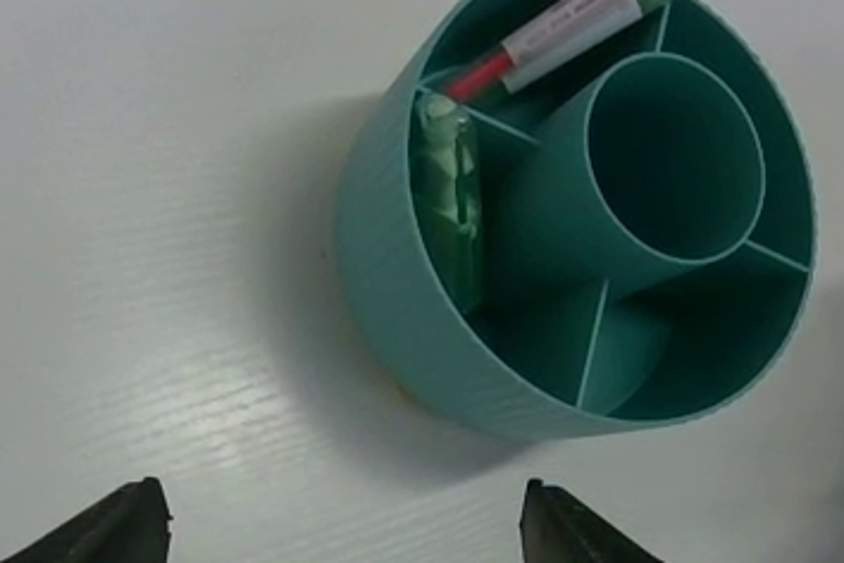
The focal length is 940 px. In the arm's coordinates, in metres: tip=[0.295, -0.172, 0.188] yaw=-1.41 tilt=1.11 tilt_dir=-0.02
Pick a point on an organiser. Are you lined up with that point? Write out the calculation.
Organiser: pixel (647, 194)
Spot straight below the gripper: (180, 544)
Error right in the image: about 0.139 m
Error up in the image: about 0.115 m
Image right, in the arm's axes = (cos(yaw), sin(yaw)) = (cos(-1.41), sin(-1.41)) = (0.160, -0.987)
Image up, in the arm's axes = (-sin(yaw), cos(yaw)) = (0.987, 0.160)
Move = error right * image right + error up * image up = 0.139 * (0.160, -0.987) + 0.115 * (0.987, 0.160) = (0.136, -0.119) m
Target = tip + move = (0.295, -0.172) + (0.136, -0.119) = (0.431, -0.291) m
Distance to move = sqrt(0.136^2 + (-0.119)^2) = 0.181 m
Lined up (within 0.02 m)? 0.181 >= 0.02, so no
